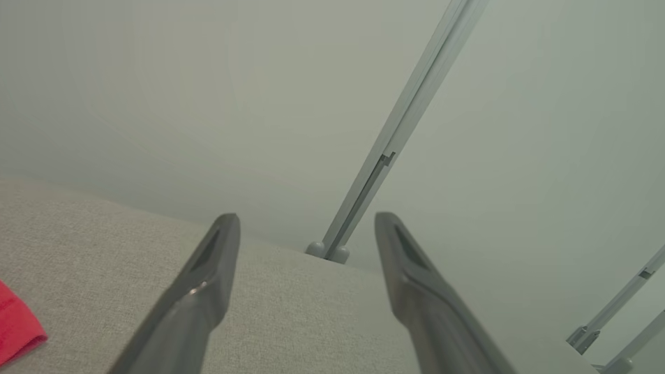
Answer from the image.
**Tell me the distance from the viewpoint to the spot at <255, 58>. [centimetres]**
61.8 cm

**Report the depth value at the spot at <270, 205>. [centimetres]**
74.1 cm

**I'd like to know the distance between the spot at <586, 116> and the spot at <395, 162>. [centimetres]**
47.6 cm

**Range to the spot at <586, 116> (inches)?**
32.7 in

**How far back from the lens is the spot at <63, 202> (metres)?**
0.354 m

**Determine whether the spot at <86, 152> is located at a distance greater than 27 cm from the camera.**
yes

